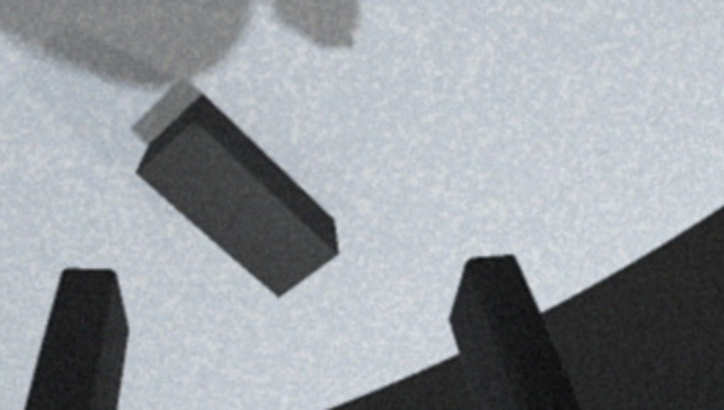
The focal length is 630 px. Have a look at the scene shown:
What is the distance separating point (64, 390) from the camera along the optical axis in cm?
10.5

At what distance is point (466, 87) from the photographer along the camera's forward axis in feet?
0.875

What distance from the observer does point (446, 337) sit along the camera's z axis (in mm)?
337

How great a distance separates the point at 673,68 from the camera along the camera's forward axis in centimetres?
27.4

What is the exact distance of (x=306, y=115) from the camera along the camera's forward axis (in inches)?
10.43

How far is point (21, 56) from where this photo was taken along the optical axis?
0.773ft
